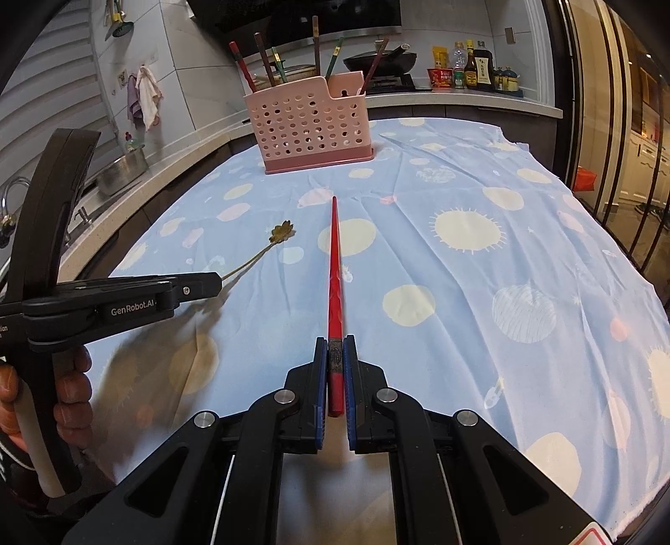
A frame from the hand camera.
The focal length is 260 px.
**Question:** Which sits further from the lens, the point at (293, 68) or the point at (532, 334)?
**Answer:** The point at (293, 68)

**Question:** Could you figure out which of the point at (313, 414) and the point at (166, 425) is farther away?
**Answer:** The point at (166, 425)

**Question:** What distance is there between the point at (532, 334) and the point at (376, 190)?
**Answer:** Approx. 22.2 cm

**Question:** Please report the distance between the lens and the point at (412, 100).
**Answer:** Approx. 67.9 cm

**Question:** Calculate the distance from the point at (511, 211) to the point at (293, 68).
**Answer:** Approx. 108.5 cm

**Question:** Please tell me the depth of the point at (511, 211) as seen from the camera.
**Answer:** Approx. 21.2 cm

